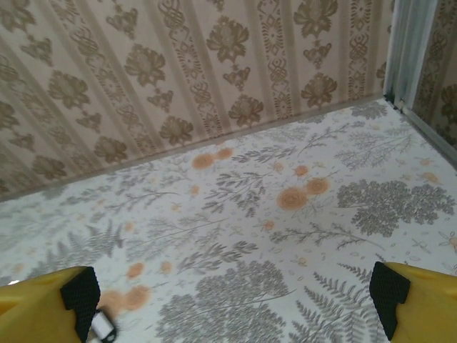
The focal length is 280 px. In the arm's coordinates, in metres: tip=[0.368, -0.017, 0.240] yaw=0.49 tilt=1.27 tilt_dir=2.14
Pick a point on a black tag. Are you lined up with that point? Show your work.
Black tag: at (103, 327)
Spot straight below the gripper: below the image
Gap right in the image ≈ -0.217 m
Gap up in the image ≈ 0.073 m
Image right, in the arm's axes = (cos(yaw), sin(yaw)) = (cos(0.49), sin(0.49)) = (0.882, 0.471)
Image up, in the arm's axes = (-sin(yaw), cos(yaw)) = (-0.471, 0.882)
Move = gap right * image right + gap up * image up = -0.217 * (0.882, 0.471) + 0.073 * (-0.471, 0.882) = (-0.226, -0.038) m
Goal = tip + move = (0.368, -0.017) + (-0.226, -0.038) = (0.142, -0.055) m
Length of the move = sqrt((-0.226)^2 + (-0.038)^2) = 0.229 m
Lined up (within 0.02 m)? 0.229 >= 0.02, so no
